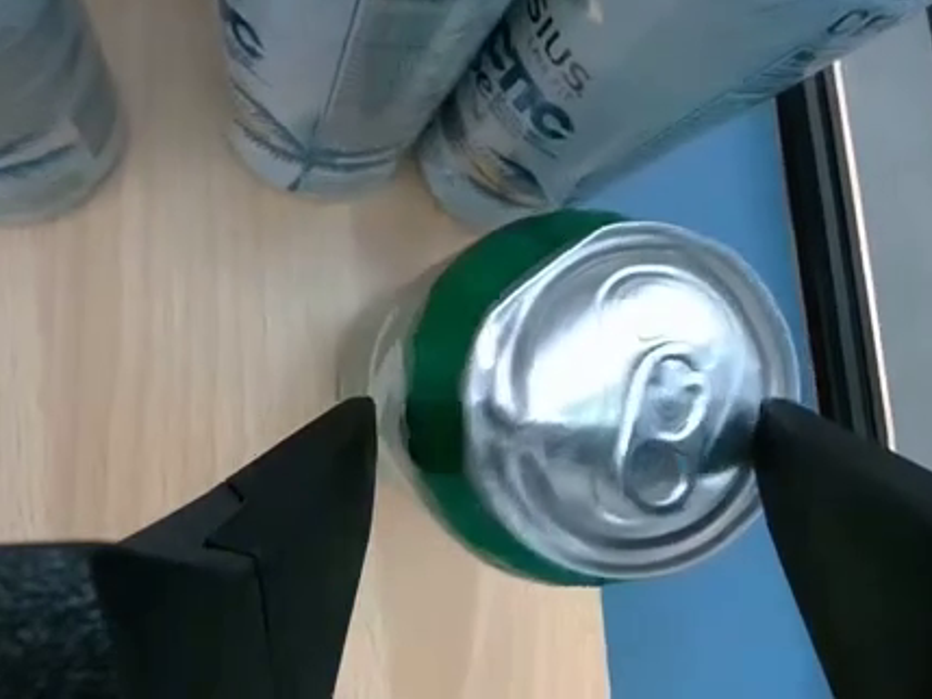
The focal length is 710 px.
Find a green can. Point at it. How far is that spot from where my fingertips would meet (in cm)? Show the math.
Where the fingertips would meet: at (577, 433), depth ~ 10.9 cm
Green can: at (598, 428), depth ~ 10.1 cm
Ahead = object depth - fingertip depth = 10.1 - 10.9 = -0.8 cm
Right of the fingertips ~ 0.2 cm
Down from the fingertips ~ -0.2 cm
Straight-line distance = sqrt(ahead**2 + right**2 + down**2) = sqrt((-0.8)**2 + 0.2**2 + (-0.2)**2) = 0.8 cm
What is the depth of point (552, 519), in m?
0.100
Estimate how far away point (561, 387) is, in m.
0.100
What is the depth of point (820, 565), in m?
0.086
